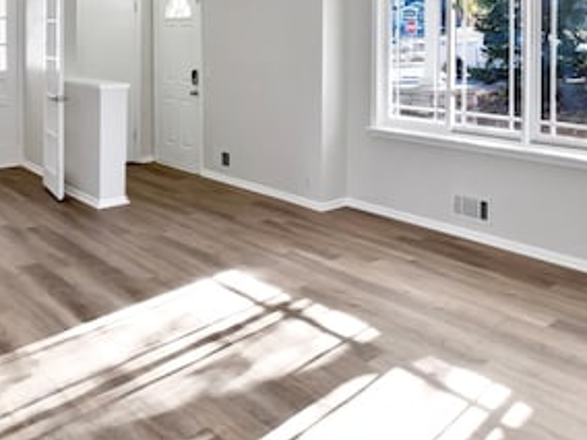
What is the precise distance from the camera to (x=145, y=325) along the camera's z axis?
3851mm

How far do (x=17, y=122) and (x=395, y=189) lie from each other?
15.3 ft

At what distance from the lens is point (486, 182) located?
5.01m

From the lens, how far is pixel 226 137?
7207 mm

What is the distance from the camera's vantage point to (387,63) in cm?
575

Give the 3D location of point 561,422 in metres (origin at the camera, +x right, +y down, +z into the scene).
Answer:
(1.06, 0.80, 2.79)

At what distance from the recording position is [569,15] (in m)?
4.34

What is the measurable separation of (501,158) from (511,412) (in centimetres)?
241

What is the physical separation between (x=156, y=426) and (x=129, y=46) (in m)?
6.00

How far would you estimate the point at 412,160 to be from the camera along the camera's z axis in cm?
562

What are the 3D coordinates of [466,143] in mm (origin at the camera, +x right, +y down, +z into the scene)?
(1275, -567, 5039)

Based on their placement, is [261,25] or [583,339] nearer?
[583,339]

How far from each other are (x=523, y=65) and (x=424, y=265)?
1548 mm

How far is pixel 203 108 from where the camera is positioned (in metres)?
7.48

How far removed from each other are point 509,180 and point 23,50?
5.68 metres

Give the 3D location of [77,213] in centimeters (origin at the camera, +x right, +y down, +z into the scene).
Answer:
(-180, -8, 616)

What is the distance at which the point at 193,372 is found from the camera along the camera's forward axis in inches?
130

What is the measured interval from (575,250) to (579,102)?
3.21 feet

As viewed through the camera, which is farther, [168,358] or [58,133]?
[58,133]

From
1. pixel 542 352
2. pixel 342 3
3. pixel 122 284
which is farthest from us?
pixel 342 3

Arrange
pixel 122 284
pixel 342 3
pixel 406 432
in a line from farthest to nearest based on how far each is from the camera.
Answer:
pixel 342 3 → pixel 122 284 → pixel 406 432

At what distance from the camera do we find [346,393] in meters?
3.06
